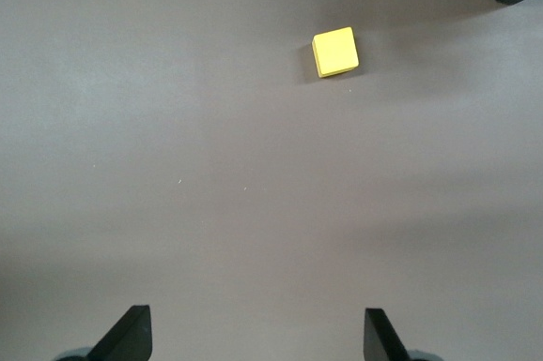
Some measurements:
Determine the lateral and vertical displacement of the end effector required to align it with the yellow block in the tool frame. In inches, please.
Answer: 3.0 inches to the right / 7.8 inches up
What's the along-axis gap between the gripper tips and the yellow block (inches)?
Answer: approx. 12.6 inches
